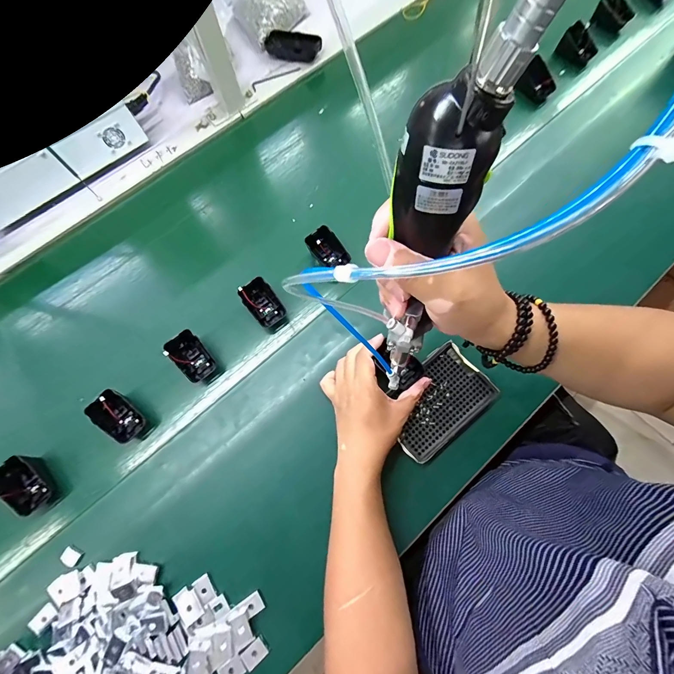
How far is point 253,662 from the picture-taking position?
1.181ft

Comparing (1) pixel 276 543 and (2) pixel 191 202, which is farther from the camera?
(2) pixel 191 202

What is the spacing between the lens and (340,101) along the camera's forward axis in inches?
27.18

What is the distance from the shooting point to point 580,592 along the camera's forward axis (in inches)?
8.68

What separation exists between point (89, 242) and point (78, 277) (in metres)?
0.186

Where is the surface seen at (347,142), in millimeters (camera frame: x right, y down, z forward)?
(24, -449, 745)

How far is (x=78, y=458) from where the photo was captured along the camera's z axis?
2.035 feet

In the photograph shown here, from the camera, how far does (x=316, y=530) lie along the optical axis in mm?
399

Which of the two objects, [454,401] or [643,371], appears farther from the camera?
[454,401]

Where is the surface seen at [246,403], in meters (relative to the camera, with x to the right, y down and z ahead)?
(-0.124, 0.091, 0.441)

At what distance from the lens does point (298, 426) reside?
1.430 ft

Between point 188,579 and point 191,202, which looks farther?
point 191,202

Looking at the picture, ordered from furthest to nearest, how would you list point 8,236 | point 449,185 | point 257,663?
1. point 8,236
2. point 257,663
3. point 449,185

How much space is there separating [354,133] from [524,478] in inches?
29.25

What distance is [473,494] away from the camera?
41.4cm

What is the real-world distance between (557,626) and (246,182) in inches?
34.66

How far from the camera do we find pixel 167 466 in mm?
423

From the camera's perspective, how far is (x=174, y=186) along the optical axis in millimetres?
729

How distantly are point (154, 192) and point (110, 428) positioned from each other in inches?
21.10

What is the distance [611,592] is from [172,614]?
424 millimetres

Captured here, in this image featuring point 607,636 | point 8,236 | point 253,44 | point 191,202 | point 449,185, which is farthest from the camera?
point 191,202

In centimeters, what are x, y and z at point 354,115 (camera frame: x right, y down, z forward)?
(3.8, -48.6, 71.0)
